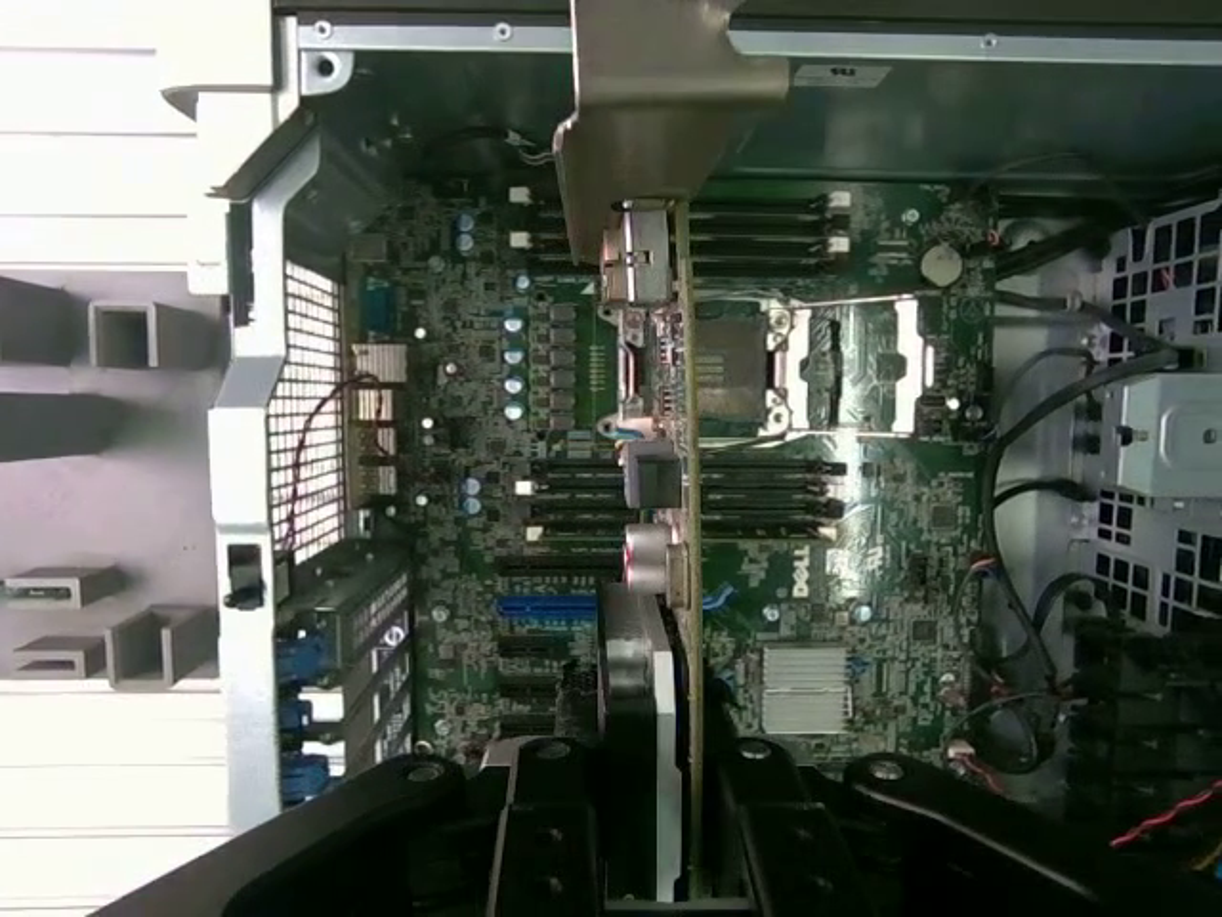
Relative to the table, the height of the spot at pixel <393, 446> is 3.1 centimetres.
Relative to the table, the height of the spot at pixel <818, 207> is 2.0 centimetres.
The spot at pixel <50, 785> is 0.0 centimetres above the table.
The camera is 38.1 centimetres above the table.
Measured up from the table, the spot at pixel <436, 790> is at 28.9 centimetres.
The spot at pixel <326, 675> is 12.3 centimetres above the table.
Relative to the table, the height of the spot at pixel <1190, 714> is 8.6 centimetres.
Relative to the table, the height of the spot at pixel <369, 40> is 16.4 centimetres.
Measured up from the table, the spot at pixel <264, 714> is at 16.5 centimetres.
